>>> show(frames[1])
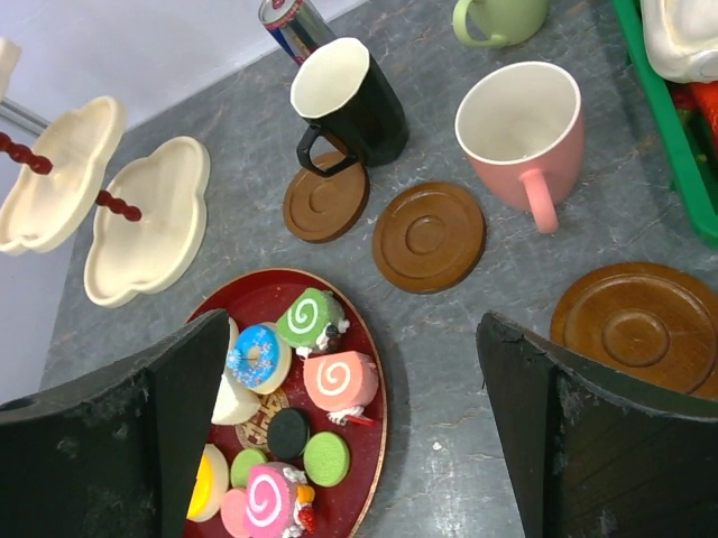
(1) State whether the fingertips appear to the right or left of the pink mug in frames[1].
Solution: Left.
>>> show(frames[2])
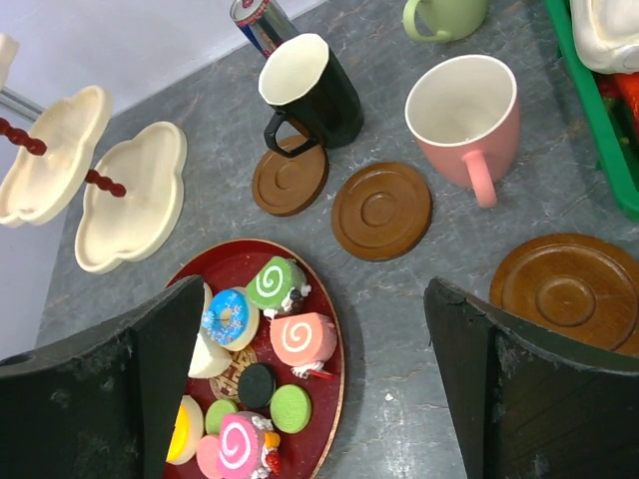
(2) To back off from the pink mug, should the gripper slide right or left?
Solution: Left.
